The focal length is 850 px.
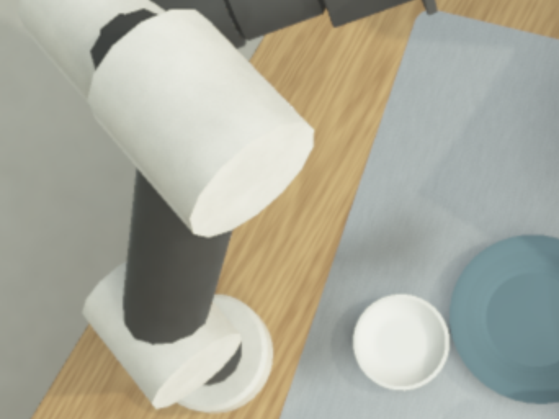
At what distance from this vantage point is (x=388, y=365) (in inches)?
29.80

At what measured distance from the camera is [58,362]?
161.2 centimetres

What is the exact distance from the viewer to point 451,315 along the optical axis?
74.8 centimetres

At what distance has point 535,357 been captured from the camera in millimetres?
736

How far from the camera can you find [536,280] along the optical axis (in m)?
0.76

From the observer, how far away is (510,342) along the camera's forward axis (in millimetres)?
744

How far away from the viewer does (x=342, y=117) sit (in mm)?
841

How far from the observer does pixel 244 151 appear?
1.302ft

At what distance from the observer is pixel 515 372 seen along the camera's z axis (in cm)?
73.1
